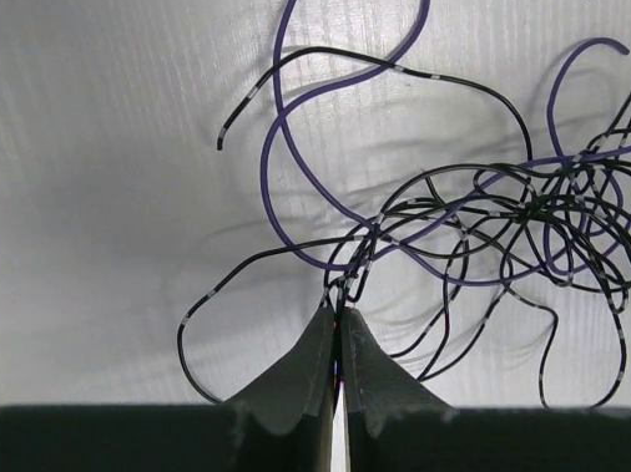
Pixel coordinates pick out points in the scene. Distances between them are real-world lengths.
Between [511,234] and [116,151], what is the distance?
0.436 feet

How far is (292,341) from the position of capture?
0.17 meters

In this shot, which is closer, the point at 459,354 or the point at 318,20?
the point at 318,20

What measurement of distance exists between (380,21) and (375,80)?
0.051 ft

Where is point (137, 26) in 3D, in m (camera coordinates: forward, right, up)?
(0.128, -0.045, 0.052)

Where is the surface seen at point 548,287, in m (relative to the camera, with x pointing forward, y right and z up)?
(0.189, 0.091, -0.020)

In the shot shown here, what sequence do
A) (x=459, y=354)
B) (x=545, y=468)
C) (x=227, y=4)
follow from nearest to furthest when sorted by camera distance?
1. (x=545, y=468)
2. (x=227, y=4)
3. (x=459, y=354)

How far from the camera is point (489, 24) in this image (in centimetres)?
14.9

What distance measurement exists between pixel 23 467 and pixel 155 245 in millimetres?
119

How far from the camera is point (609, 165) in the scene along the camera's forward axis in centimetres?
17.2

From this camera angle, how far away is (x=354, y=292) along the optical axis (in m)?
0.17

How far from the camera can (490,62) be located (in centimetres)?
15.3

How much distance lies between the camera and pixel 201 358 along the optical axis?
164 mm

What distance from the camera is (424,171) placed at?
6.30 inches

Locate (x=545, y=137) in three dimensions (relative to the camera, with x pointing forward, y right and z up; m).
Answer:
(0.166, 0.078, 0.033)

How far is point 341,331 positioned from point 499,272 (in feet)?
0.29

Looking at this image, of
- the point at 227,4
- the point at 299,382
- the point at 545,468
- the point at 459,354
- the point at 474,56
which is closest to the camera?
the point at 545,468

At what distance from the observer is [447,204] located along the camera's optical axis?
0.533 ft

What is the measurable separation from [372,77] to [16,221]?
0.11 m

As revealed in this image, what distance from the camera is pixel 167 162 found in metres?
0.14

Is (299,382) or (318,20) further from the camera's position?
(318,20)
